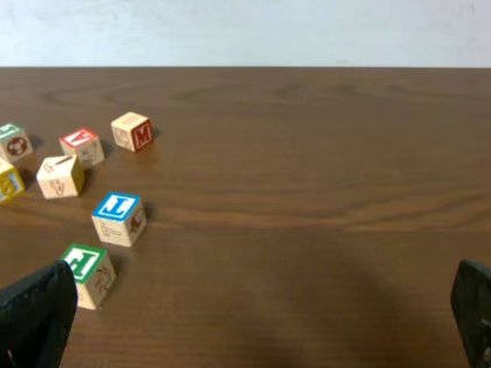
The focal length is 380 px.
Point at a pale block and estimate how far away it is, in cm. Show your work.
Pixel: (61, 178)
Edge pixels: (58, 156), (62, 197)
Apparent size = √((62 - 58)² + (197 - 156)²) = 41 px
Actual size ≈ 3.9 cm
Distance = focal length × actual size / apparent size = 380 × 3.9 / 41 = 36.1 cm
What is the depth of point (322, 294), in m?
0.274
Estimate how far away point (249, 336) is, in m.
0.249
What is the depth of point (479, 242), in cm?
31.1
